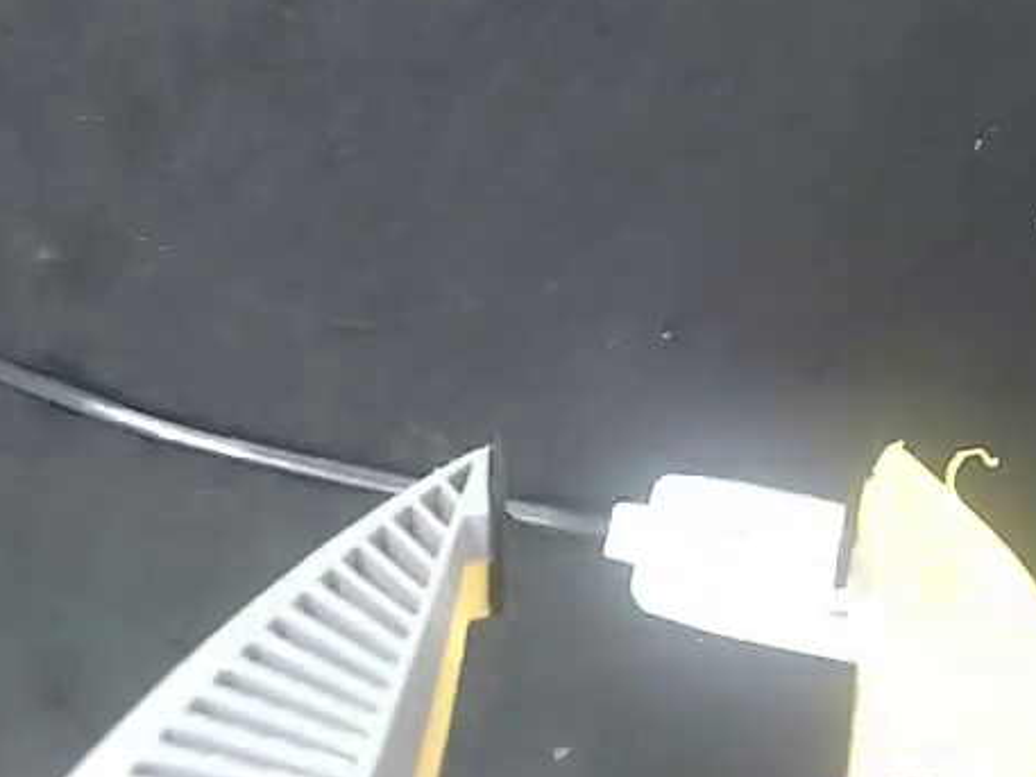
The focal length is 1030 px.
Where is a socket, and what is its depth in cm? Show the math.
Pixel: (731, 551)
Endpoints: (725, 636), (756, 485)
Span in pixels = sqrt((756 - 725)^2 + (636 - 485)^2) = 154 px
Actual span ≈ 3.0 cm
Depth = focal length * actual span / span in pixels = 1030 * 3.0 / 154 = 20.1 cm
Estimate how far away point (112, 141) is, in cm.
22.4
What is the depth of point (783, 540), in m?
0.199
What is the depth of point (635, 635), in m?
0.220
